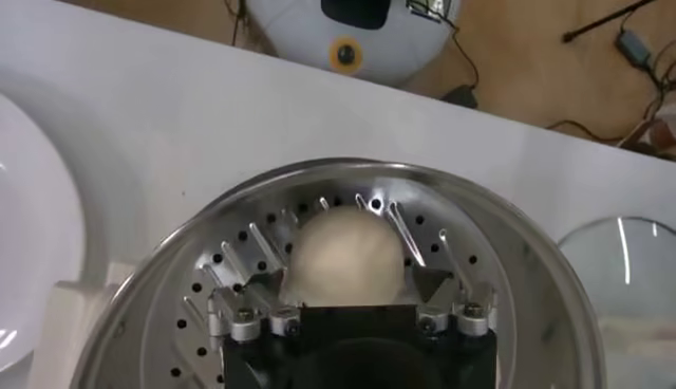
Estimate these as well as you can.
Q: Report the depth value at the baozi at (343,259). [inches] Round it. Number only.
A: 9
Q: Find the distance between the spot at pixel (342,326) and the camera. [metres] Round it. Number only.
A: 0.15
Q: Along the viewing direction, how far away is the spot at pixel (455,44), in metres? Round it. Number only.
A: 1.15
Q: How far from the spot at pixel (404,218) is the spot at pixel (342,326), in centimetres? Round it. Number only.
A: 12
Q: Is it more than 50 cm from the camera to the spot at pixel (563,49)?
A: Yes.
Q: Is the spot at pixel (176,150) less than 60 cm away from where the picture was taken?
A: Yes.
